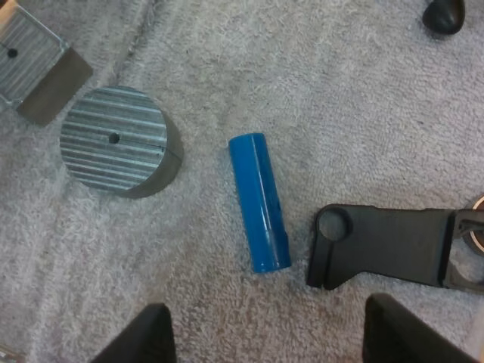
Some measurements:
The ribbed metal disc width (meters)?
0.06
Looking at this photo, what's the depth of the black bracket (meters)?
0.21
